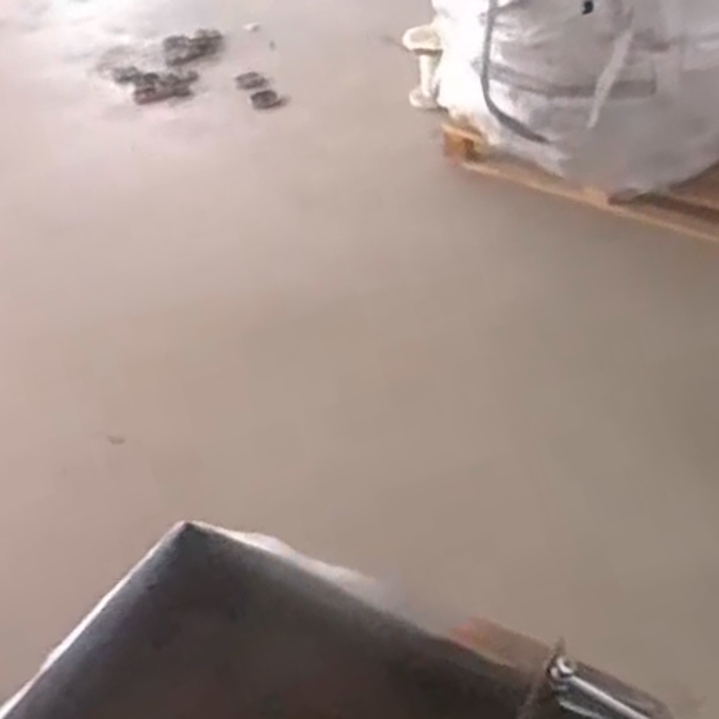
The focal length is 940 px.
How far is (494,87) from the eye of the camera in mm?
2361

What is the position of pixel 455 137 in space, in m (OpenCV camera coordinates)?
(0.293, -0.675, 2.849)

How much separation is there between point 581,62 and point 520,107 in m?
0.188

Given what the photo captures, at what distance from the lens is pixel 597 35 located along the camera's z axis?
7.343 ft

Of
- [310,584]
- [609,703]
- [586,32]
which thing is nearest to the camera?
[609,703]

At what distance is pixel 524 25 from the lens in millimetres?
2257

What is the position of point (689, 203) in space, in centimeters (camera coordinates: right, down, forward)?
(89.2, -42.3, 251.8)

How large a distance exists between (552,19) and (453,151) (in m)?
0.710

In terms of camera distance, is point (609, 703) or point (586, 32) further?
point (586, 32)

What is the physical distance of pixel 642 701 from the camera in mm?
827

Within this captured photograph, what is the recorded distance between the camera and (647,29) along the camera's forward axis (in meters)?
2.222

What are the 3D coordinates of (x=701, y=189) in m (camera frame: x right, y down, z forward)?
(0.914, -0.454, 2.490)

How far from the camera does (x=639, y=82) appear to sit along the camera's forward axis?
230.4cm

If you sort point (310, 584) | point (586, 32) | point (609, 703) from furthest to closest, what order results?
point (586, 32)
point (310, 584)
point (609, 703)

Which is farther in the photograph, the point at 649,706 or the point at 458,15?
the point at 458,15

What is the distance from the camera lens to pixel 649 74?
2289 mm

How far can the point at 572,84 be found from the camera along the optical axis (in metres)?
2.325

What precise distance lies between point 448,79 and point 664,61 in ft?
2.294

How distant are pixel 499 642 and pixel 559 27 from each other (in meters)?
1.734

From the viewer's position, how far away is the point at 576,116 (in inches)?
94.00

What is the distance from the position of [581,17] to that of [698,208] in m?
0.647

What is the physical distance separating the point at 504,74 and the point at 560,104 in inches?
6.51
